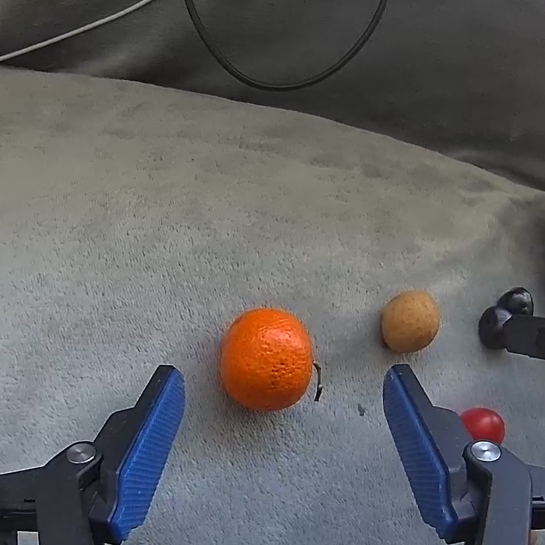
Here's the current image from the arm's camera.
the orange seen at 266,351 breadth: 3.1 cm
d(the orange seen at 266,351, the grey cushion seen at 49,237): 10.1 cm
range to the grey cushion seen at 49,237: 14.7 cm
